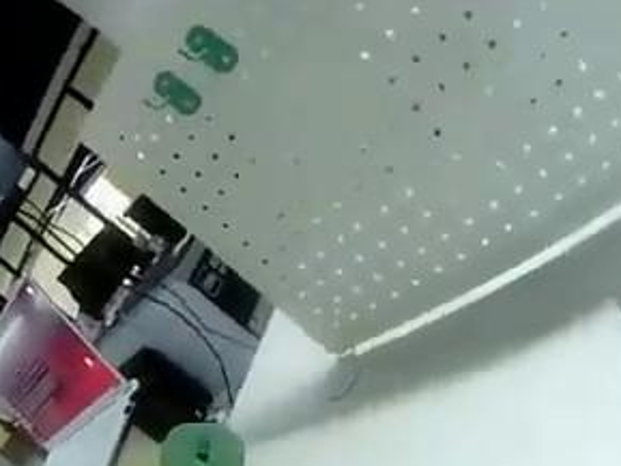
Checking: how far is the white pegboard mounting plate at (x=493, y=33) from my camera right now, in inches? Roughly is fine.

11 in

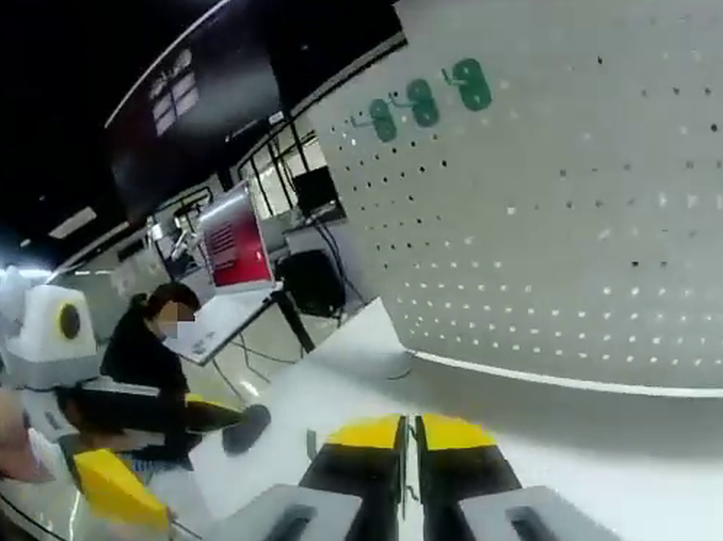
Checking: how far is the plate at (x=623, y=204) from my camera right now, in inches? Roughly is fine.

6 in

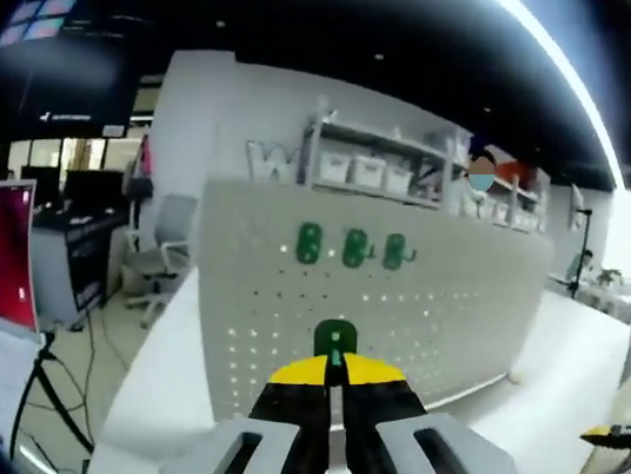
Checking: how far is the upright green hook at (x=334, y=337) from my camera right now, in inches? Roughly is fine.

5 in

